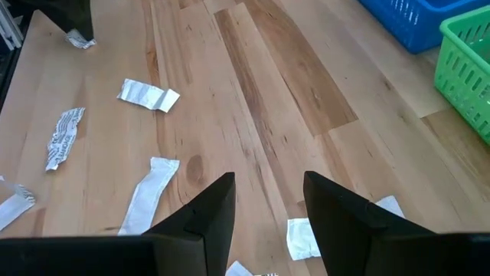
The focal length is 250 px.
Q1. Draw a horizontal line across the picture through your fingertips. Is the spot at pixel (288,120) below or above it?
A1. Above

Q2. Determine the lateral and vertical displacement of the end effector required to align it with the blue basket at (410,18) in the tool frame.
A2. Right: 0.128 m and up: 0.078 m

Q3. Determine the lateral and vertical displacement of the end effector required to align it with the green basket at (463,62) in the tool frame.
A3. Right: 0.138 m and up: 0.045 m

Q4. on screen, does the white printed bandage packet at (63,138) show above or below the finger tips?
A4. Above

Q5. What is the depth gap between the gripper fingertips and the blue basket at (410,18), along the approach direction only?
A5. 0.141 m

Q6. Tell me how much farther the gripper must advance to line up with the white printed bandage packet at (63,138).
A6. 0.166 m

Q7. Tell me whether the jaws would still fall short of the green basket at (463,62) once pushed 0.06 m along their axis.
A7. Yes

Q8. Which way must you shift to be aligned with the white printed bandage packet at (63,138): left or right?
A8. Left

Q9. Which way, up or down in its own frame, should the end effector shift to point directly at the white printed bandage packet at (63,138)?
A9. Down

